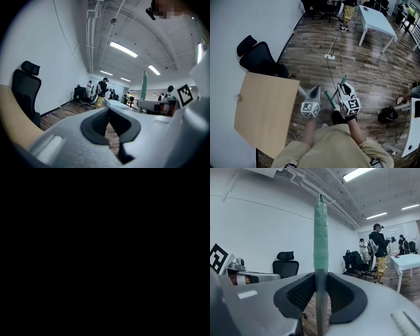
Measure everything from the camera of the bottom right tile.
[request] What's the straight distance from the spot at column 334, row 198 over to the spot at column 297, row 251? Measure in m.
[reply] Best guess: 2.479 m.
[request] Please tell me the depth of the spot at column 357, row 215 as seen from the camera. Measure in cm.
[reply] Roughly 369.9 cm from the viewpoint.
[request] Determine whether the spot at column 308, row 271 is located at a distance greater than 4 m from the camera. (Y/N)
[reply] N
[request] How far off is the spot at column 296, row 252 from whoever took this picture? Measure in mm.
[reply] 1585 mm or so.
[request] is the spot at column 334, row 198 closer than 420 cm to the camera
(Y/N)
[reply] Y
